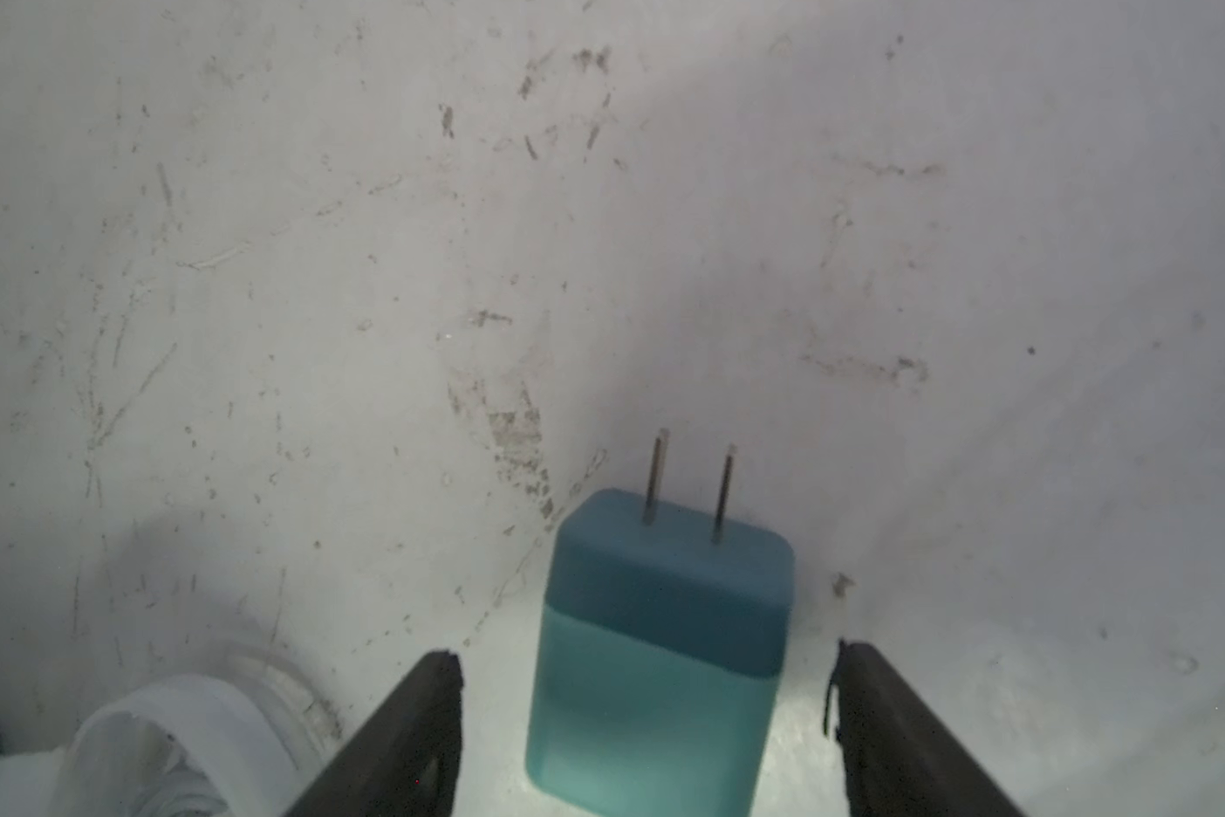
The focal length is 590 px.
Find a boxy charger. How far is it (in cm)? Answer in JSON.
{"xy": [660, 686], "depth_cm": 9.6}
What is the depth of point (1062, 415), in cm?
10.4
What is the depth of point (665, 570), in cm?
9.7
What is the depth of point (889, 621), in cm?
11.1
